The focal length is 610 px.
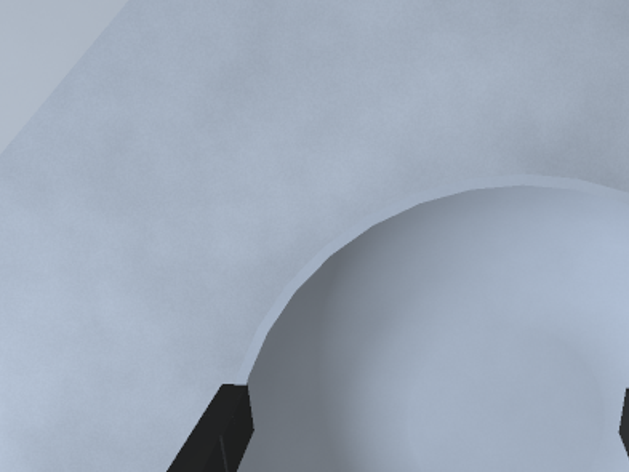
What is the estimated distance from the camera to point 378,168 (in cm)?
20.5

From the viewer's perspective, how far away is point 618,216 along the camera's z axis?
0.160m

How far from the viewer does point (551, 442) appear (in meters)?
0.196

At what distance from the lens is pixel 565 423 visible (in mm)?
195
